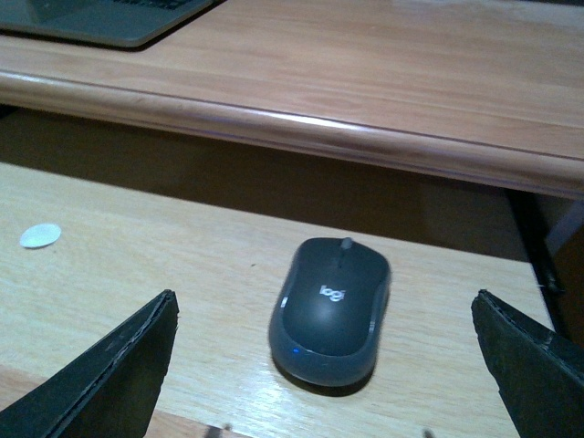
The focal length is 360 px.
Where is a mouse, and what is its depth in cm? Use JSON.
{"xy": [330, 309], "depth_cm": 18.0}
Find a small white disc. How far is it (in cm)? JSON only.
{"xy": [40, 234], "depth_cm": 24.9}
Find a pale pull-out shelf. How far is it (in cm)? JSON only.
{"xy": [201, 255], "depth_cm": 24.2}
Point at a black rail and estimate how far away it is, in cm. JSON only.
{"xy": [534, 247], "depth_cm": 25.4}
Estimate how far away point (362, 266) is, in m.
0.204
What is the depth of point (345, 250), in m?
0.212
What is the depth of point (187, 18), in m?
0.347
